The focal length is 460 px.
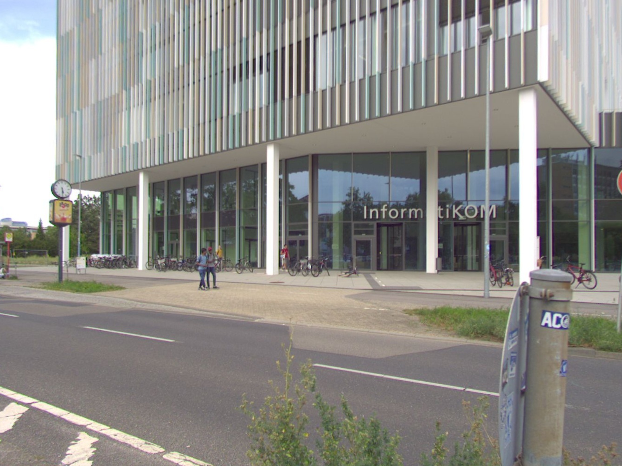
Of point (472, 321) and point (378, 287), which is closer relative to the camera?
point (472, 321)

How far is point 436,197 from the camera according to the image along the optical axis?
2987 centimetres

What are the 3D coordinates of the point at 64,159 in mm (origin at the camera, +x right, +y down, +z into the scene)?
(-24773, -7188, 45118)

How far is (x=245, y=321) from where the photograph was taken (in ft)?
38.4

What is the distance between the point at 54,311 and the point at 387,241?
3025 centimetres

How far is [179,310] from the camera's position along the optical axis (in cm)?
1367

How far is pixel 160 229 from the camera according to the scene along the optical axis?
141 feet

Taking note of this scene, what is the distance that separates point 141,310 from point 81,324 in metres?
3.61

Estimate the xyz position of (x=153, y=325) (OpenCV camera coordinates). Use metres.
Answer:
(-3.62, 2.08, 10.33)

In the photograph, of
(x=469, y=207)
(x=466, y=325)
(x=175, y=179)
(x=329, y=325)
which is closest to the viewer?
(x=466, y=325)

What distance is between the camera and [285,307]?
13.8 metres

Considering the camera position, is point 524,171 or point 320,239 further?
point 320,239

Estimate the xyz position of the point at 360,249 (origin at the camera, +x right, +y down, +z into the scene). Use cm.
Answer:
(330, 109, 3146)

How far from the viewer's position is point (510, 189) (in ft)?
101

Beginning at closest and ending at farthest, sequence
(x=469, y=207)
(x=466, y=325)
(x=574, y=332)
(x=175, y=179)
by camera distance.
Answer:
(x=574, y=332), (x=466, y=325), (x=469, y=207), (x=175, y=179)

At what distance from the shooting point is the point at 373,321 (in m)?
11.0

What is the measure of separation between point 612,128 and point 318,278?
69.4 feet

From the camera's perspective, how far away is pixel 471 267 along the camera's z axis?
35370 millimetres

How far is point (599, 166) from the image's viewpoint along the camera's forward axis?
100ft

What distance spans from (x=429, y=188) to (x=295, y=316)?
65.8ft

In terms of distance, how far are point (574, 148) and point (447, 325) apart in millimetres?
25835

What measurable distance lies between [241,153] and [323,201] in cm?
642

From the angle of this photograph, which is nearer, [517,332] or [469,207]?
[517,332]
